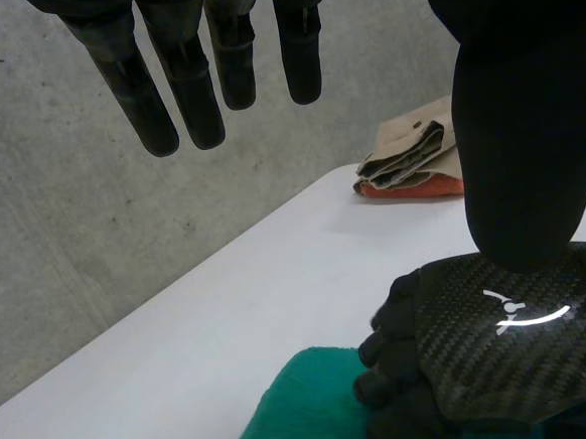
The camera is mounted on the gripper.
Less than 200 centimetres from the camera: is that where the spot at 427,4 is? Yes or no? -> yes
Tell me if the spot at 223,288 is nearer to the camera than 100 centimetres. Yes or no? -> yes
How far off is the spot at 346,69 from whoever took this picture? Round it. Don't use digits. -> one hundred six centimetres
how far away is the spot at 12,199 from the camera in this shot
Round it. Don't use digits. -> fifty-seven centimetres
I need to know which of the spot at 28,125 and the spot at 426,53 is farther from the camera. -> the spot at 426,53
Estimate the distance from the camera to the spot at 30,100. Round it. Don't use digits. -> fifty-nine centimetres
